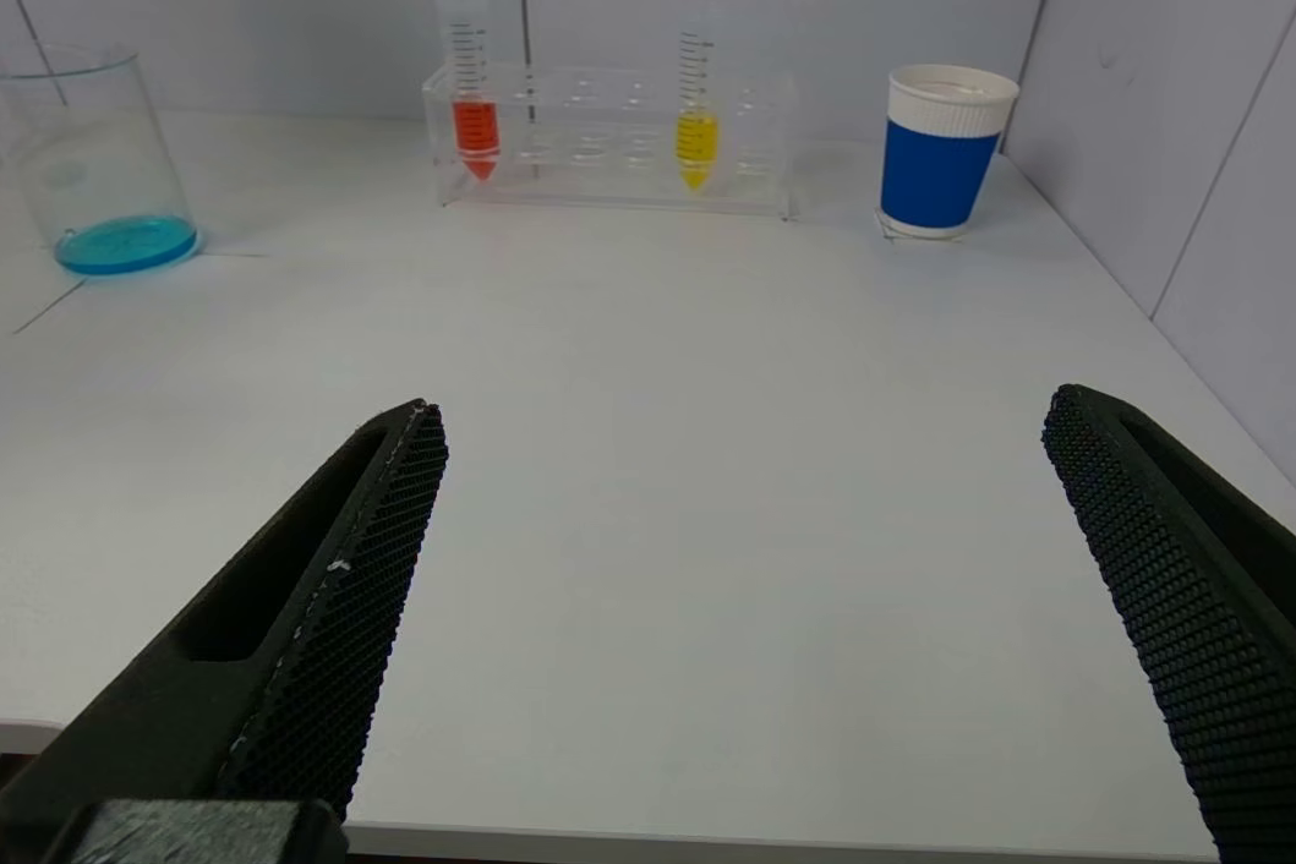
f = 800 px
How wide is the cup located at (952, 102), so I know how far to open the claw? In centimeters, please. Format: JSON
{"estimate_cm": 6.3}
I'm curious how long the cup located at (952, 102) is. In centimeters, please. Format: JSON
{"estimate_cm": 10.8}
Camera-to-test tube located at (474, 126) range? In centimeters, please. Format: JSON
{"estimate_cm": 51.2}
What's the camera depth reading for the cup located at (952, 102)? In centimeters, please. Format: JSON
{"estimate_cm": 45.4}
